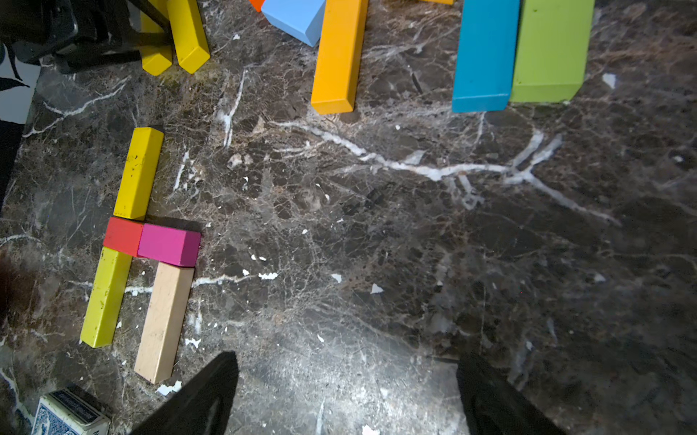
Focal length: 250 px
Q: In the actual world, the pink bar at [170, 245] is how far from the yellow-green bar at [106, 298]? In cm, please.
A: About 10.0 centimeters.
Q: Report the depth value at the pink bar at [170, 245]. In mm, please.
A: Close to 215 millimeters.
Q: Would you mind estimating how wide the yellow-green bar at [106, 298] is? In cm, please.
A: I'd estimate 3.2 centimeters.
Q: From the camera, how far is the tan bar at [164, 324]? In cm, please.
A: 20.5 centimeters from the camera.
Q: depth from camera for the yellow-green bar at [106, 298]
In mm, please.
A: 241 millimeters.
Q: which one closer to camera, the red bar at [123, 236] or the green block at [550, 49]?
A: The green block is closest.
